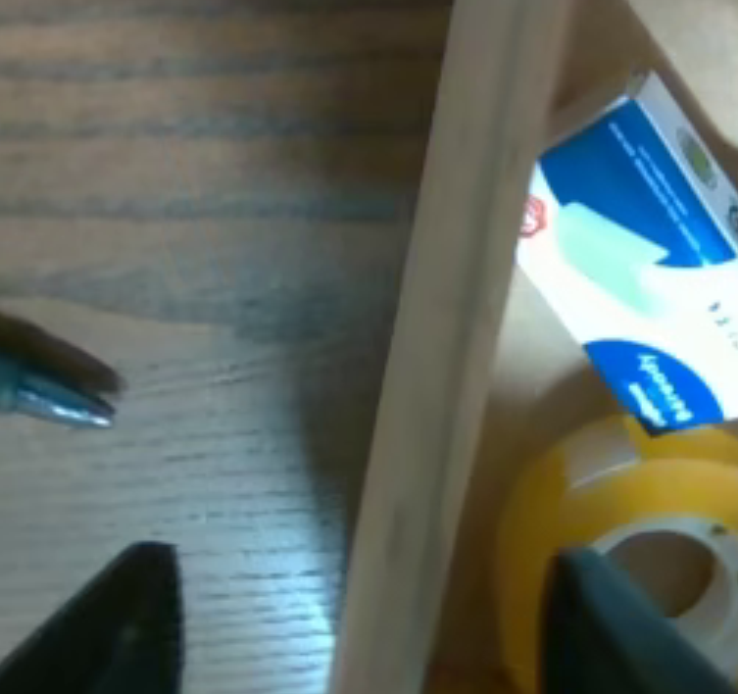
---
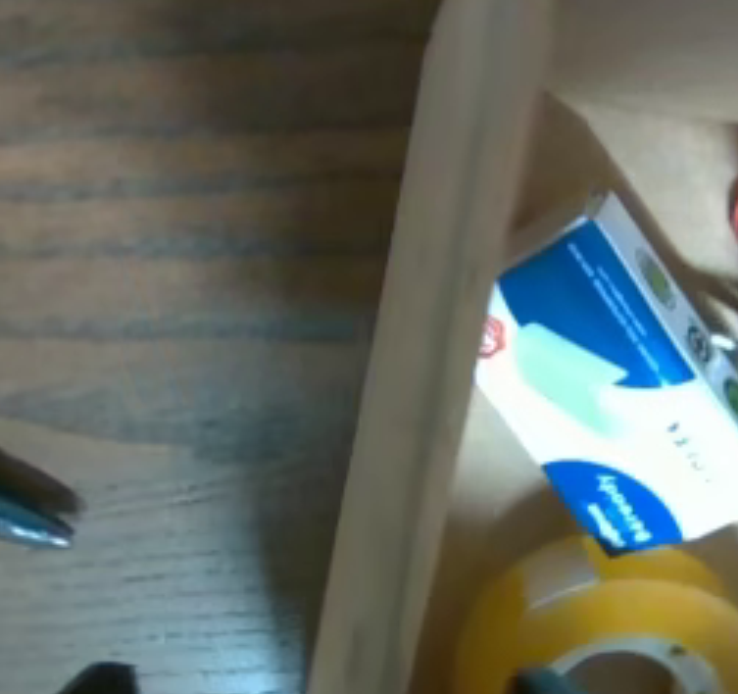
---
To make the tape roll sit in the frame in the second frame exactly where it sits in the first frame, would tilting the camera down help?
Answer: yes
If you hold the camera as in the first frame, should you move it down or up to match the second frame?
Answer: up
